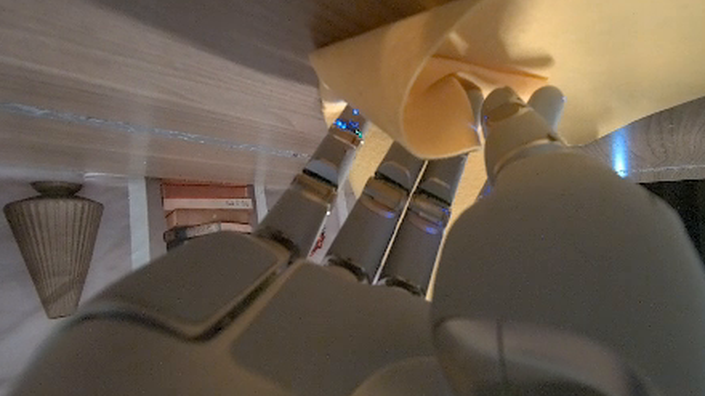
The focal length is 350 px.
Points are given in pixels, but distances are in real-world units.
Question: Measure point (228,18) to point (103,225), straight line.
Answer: ~422 mm.

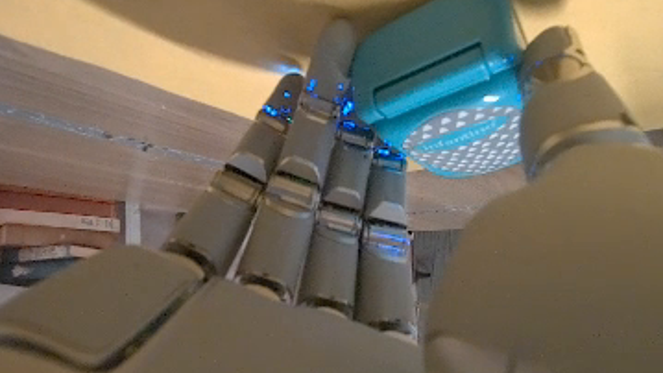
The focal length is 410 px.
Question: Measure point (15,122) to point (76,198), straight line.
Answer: ~255 mm.

